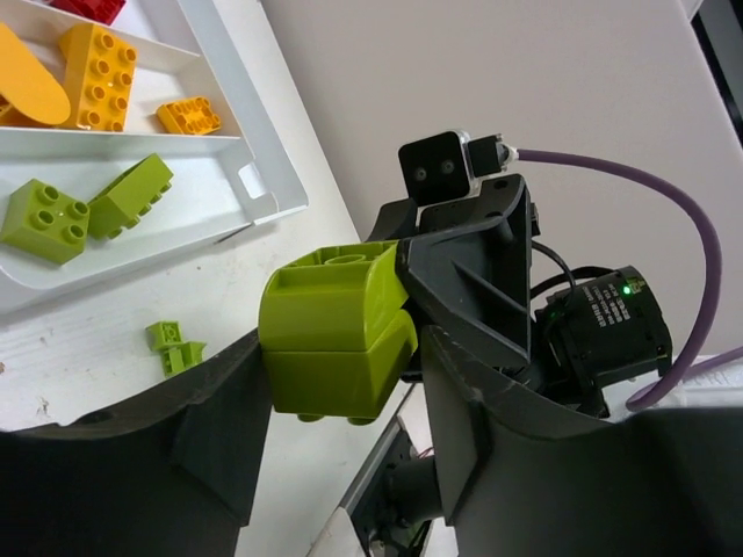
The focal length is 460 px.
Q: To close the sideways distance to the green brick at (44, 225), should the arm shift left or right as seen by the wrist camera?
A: Left
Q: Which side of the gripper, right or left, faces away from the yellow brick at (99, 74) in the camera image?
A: Right
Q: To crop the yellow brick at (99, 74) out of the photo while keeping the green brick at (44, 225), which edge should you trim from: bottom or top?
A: Top
